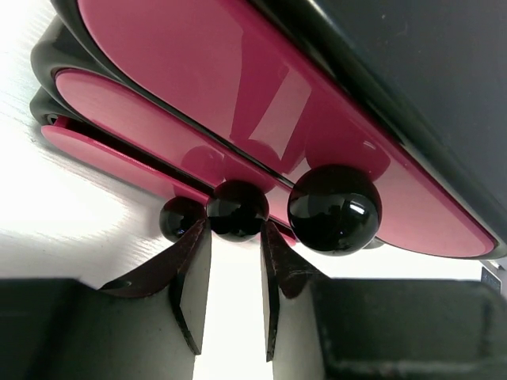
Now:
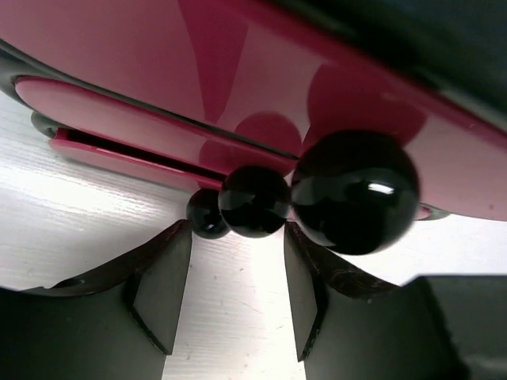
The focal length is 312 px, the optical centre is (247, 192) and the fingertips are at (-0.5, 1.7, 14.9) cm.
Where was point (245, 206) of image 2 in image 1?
[232, 214]
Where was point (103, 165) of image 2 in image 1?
[84, 158]
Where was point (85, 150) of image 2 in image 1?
[82, 140]
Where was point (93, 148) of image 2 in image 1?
[90, 140]
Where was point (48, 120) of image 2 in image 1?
[58, 108]
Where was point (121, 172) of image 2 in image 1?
[99, 168]
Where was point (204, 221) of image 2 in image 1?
[179, 226]
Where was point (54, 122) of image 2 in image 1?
[65, 111]
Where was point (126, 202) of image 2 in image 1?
[98, 200]
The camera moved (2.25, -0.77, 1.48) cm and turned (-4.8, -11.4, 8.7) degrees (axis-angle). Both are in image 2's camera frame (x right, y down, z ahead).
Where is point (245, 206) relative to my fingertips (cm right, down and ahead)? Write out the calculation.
Same point in image 1: (232, 214)
Lens distortion: small
Without the rotation = (232, 214) rotated by (4.8, 11.4, -8.7) degrees = (296, 185)
Parallax in x = 296 - 245 = 51 px
Pixels from centre = 296 - 247 = 49 px
Depth = (focal length * move right - pixels from centre * move ahead) / parallax = (312 * 2.25 - 49 * 1.48) / 51 = (702 - 72.52) / 51 = 629.48 / 51 = 12.3 cm
Right of the camera = (x - centre x) * depth / focal length = (245 - 247) * 12.3 / 312 = -0.1 cm
Down from the camera = (y - centre y) * depth / focal length = (206 - 192) * 12.3 / 312 = 0.6 cm
Offset = (right, down, depth) - fingertips = (-0.1, 0.6, 12.3) - (-0.5, 1.7, 14.9) = (0.4, -1.1, -2.6) cm
Between the fingers? no
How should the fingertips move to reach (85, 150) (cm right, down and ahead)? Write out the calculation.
Same point in image 1: (82, 140)
Lens distortion: small
Without the rotation = (82, 140) rotated by (4.8, 11.4, -8.7) degrees = (146, 138)
Parallax in x = 146 - 85 = 61 px
Pixels from centre = 146 - 247 = -101 px
Depth = (focal length * move right - pixels from centre * move ahead) / parallax = (312 * 2.25 - (-101) * 1.48) / 61 = (702 - (-149.48)) / 61 = 851.48 / 61 = 14.0 cm
Right of the camera = (x - centre x) * depth / focal length = (85 - 247) * 14.0 / 312 = -7.3 cm
Down from the camera = (y - centre y) * depth / focal length = (150 - 192) * 14.0 / 312 = -1.9 cm
Offset = (right, down, depth) - fingertips = (-7.3, -1.9, 14.0) - (-0.5, 1.7, 14.9) = (-6.8, -3.6, -0.9) cm
Between the fingers? no
